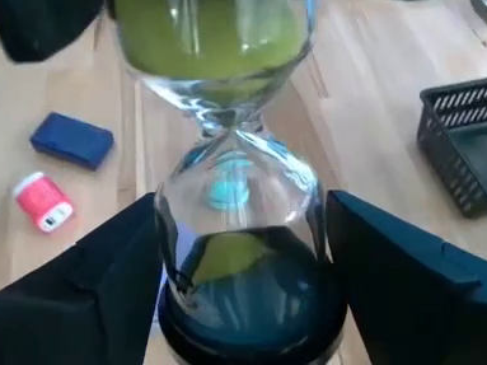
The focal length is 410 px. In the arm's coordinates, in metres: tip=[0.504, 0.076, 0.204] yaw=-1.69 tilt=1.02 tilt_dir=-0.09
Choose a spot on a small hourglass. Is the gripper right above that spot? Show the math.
Small hourglass: pixel (219, 321)
Where the gripper would land: (254, 204)
Gap right in the picture ~ -0.009 m
Gap up in the picture ~ -0.030 m
Picture right, in the arm's axes = (cos(yaw), sin(yaw)) = (cos(-1.69), sin(-1.69)) = (-0.119, -0.993)
Picture up, in the arm's axes = (-sin(yaw), cos(yaw)) = (0.993, -0.119)
Move = gap right * picture right + gap up * picture up = -0.009 * (-0.119, -0.993) + (-0.030) * (0.993, -0.119) = (-0.029, 0.013) m
New position = tip + move = (0.504, 0.076) + (-0.029, 0.013) = (0.475, 0.089) m
Length of the move = sqrt((-0.029)**2 + 0.013**2) = 0.032 m
Lined up (within 0.02 m)? 0.032 >= 0.02, so no
